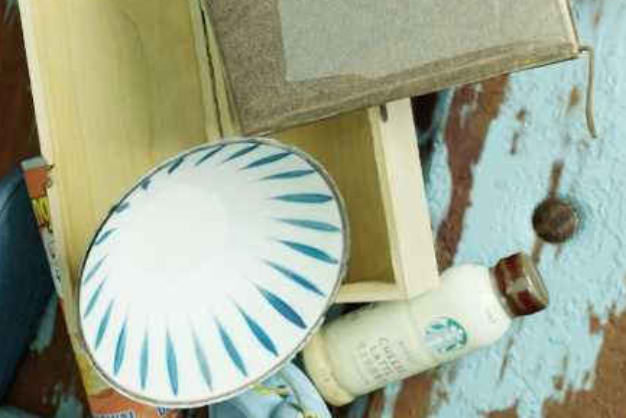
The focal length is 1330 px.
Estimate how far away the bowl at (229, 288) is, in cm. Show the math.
Edges: (78, 272), (346, 272)
Physical size ≈ 16.1 cm
Apparent size = 346 - 78 = 268 px
Depth = focal length · physical size / apparent size = 1330 · 16.1 / 268 = 79.9 cm
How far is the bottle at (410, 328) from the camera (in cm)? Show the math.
Edges: (308, 376), (539, 276)
Physical size ≈ 16.6 cm
Apparent size = √((539 - 308)² + (376 - 276)²) = 252 px
Depth = focal length · physical size / apparent size = 1330 · 16.6 / 252 = 87.6 cm
